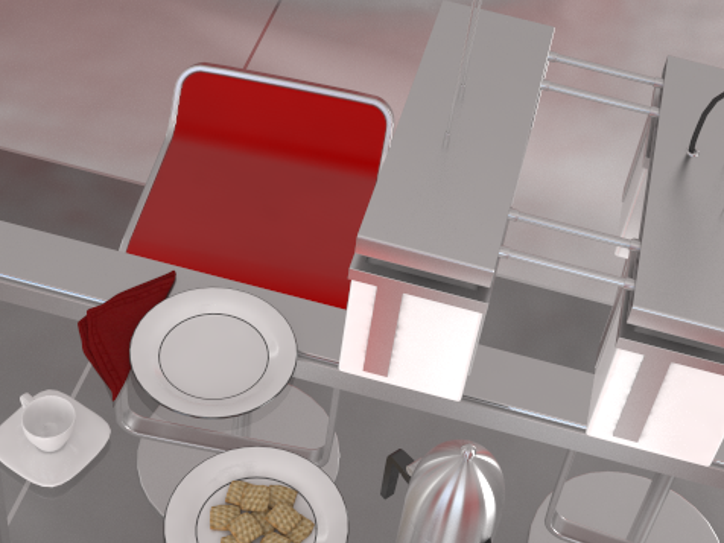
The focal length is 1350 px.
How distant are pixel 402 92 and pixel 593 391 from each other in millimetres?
2733

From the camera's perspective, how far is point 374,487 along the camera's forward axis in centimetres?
169

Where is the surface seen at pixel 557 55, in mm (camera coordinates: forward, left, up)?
(1131, -166, 184)

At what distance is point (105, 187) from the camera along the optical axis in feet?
11.1

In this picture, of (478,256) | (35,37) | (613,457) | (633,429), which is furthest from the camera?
(35,37)

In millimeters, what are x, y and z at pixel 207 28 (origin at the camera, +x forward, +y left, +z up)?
(3829, 438, 692)

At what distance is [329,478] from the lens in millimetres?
1670

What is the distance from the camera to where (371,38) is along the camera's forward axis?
3.88 metres

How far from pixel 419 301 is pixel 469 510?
47 centimetres

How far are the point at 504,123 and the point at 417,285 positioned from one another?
164 mm

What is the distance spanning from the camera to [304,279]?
225cm

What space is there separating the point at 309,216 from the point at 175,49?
5.12 ft

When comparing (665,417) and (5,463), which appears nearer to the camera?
(665,417)

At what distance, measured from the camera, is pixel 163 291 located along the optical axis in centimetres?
185

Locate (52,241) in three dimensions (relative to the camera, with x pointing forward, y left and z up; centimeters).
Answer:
(190, 43, 4)

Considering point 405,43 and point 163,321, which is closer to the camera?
point 163,321

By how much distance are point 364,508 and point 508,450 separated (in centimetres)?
21

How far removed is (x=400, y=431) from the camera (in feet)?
5.72

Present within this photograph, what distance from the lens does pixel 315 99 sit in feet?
7.88

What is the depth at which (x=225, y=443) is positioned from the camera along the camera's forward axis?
5.60 feet

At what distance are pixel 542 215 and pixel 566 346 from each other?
1.41ft

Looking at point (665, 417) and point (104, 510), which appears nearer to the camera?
point (665, 417)

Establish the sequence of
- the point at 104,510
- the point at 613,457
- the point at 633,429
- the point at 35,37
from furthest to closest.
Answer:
the point at 35,37
the point at 613,457
the point at 104,510
the point at 633,429
